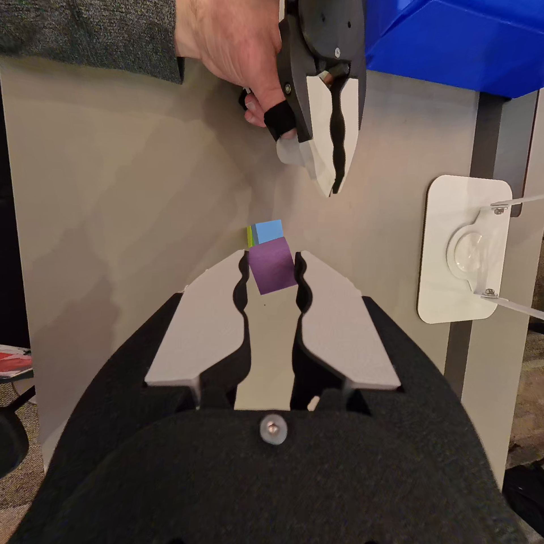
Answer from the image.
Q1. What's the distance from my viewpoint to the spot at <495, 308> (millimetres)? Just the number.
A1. 400

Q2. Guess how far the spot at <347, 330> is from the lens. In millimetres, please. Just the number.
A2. 78

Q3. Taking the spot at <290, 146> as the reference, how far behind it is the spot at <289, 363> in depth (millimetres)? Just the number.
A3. 108

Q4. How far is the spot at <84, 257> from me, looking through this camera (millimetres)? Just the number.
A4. 246

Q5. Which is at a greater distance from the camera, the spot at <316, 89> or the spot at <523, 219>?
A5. spot at <523, 219>

